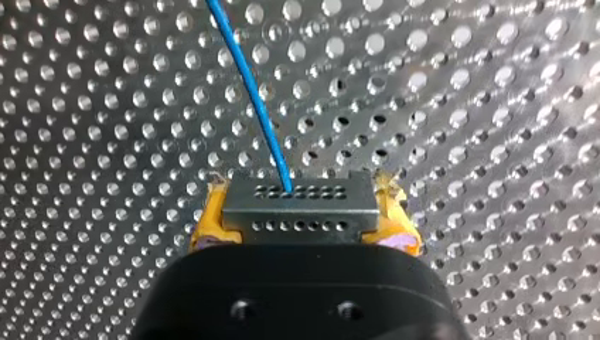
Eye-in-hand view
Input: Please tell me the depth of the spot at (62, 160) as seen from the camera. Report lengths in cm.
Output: 29.1 cm.
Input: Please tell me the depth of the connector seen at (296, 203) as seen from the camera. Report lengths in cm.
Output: 12.0 cm.
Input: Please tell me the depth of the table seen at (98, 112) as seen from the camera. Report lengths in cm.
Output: 26.8 cm.
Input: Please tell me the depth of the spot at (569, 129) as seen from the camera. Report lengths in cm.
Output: 20.7 cm.
